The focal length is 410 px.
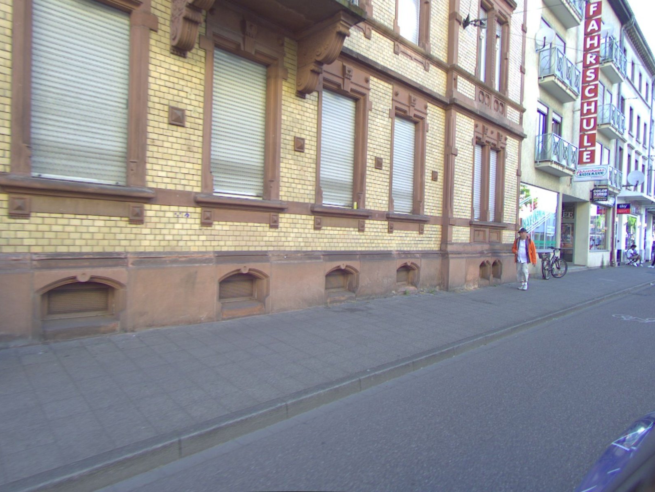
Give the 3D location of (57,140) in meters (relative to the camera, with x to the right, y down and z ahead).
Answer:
(-3.12, -1.17, 4.47)

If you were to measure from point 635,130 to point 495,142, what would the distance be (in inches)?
792

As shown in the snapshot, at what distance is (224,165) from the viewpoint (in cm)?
610

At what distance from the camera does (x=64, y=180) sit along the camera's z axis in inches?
170

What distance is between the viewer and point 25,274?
4.07 metres

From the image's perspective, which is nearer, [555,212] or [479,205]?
[479,205]

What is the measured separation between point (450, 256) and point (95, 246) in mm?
8041

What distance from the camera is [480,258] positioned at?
37.4 ft

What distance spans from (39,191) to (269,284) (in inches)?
133

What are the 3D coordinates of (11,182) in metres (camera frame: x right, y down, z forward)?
(-3.26, -0.63, 3.96)

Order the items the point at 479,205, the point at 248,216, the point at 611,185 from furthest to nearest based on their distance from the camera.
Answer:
the point at 611,185 → the point at 479,205 → the point at 248,216

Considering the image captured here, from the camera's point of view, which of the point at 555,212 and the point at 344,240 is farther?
the point at 555,212

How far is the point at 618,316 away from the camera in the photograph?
8.76 meters

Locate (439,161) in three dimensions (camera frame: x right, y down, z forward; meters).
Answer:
(2.74, -2.01, 10.24)

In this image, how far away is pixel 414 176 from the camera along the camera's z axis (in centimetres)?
980

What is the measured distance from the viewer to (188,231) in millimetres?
5514

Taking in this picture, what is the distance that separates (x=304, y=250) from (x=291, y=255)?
331mm

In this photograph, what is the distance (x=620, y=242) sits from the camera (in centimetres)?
2463

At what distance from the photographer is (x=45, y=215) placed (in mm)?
4284

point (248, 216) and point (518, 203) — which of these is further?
point (518, 203)

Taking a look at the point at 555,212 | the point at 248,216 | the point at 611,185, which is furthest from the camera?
the point at 611,185

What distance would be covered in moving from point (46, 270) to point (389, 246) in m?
6.44

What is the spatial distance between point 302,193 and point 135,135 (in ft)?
9.53
